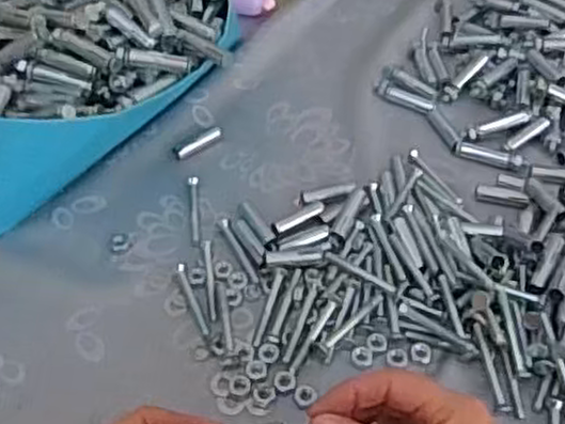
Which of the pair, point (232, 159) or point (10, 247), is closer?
point (10, 247)

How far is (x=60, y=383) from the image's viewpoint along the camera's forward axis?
1.566 ft

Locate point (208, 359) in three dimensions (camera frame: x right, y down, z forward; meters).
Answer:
(-0.045, 0.090, 0.486)

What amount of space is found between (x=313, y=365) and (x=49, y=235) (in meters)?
0.205

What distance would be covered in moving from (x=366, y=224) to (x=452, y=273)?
70 millimetres

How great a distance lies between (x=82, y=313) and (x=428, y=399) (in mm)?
238

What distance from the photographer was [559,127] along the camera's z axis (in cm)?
61.2

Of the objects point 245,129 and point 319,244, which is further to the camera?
point 245,129

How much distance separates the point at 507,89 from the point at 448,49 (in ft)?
0.233

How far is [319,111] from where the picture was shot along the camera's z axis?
63.3 cm

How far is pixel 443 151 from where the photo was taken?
1.966ft

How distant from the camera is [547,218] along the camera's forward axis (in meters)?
0.529

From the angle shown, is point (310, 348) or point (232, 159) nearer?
point (310, 348)

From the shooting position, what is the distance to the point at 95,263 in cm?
53.3

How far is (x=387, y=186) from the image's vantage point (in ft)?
1.862

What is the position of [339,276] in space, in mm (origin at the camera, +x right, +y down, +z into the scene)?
(37, 42, 513)

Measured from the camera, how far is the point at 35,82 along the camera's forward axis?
548 mm

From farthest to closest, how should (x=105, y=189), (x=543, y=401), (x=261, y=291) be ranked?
(x=105, y=189) > (x=261, y=291) > (x=543, y=401)

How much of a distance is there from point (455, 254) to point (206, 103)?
0.784ft

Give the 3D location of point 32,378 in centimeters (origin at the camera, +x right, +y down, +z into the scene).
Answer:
(-14.9, 9.9, 48.0)

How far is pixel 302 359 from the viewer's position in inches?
18.97

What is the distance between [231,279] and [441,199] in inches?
6.35

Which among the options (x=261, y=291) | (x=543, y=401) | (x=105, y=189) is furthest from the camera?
(x=105, y=189)
